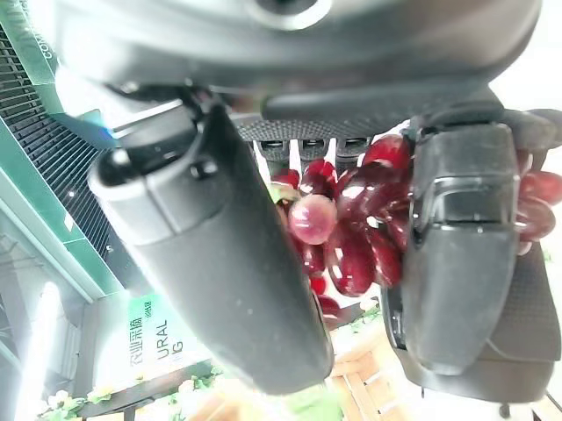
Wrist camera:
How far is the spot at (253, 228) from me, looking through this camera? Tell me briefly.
Roughly 6 cm from the viewpoint.
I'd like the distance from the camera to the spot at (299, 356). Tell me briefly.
Looks like 9 cm.
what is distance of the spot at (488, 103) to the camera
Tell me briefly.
It's 9 cm away.
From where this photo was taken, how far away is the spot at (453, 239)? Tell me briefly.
I'd estimate 9 cm.
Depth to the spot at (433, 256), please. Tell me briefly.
About 9 cm from the camera.
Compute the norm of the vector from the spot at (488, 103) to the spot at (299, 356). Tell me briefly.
11 cm
